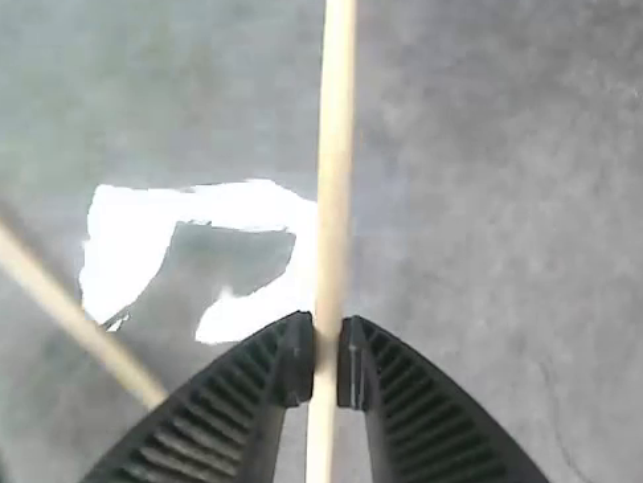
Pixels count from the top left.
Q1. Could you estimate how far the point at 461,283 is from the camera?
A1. The depth is 192 mm.

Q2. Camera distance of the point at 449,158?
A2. The point at 449,158 sits about 177 mm away.

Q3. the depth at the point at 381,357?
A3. About 116 mm from the camera.

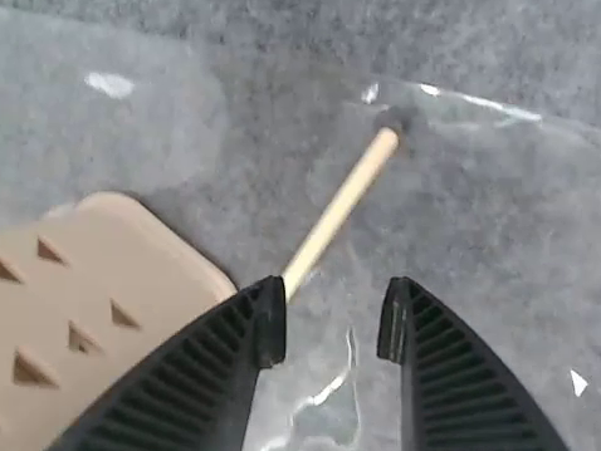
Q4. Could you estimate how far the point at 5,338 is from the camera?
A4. The depth is 122 mm.

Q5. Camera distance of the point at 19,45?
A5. The point at 19,45 sits about 201 mm away.

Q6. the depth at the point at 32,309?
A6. About 133 mm from the camera.

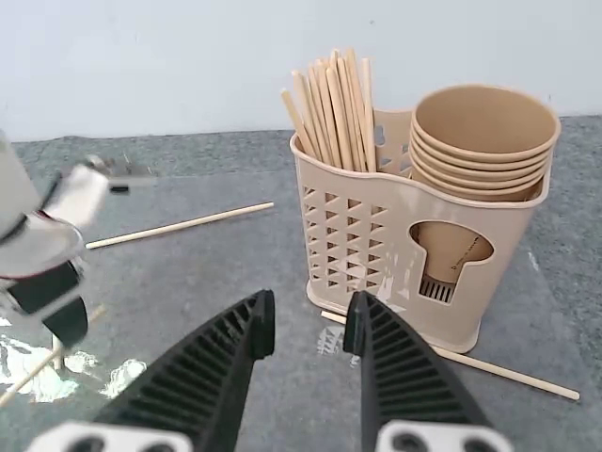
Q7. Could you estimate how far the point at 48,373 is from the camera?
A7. The depth is 334 mm.

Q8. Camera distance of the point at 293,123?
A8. The point at 293,123 sits about 266 mm away.

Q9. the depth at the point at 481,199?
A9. About 222 mm from the camera.

